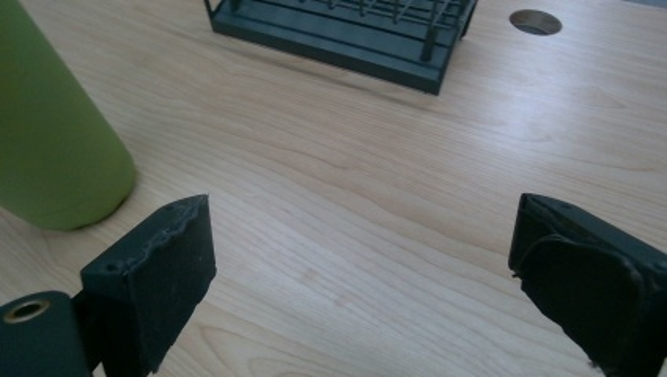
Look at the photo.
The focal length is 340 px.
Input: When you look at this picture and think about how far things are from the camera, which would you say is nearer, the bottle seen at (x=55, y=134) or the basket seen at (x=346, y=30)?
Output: The bottle.
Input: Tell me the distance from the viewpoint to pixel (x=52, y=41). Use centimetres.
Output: 33.4 centimetres.
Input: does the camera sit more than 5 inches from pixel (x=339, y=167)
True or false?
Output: True.
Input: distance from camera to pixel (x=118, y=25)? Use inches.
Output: 13.7 inches.
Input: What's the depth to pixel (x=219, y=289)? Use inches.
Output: 7.3 inches.
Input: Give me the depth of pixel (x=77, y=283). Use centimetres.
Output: 18.9 centimetres.
